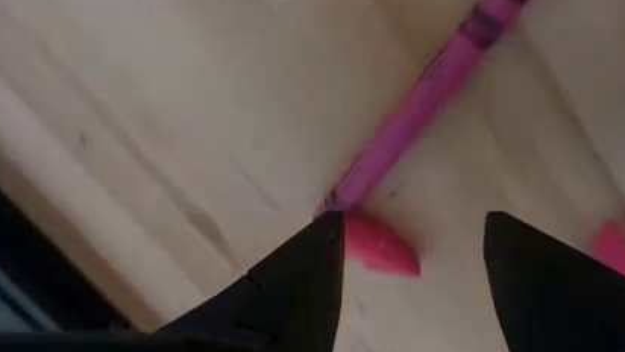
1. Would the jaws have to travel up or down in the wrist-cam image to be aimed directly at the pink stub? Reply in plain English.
I'd say down.
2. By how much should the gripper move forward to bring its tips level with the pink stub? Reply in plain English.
About 2.1 cm.
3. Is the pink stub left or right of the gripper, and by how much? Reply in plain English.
Roughly 0.9 cm left for the pink stub.
